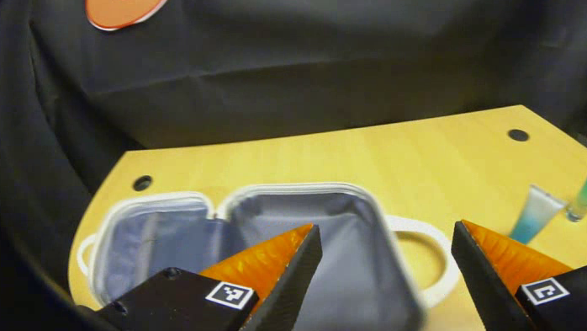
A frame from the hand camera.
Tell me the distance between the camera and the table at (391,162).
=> About 42.5 centimetres.
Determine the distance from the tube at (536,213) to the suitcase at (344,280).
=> About 22.1 centimetres.
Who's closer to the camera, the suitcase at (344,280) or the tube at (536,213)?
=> The tube.
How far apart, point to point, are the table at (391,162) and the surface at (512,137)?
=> About 26.2 centimetres.
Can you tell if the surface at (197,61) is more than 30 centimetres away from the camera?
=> Yep.
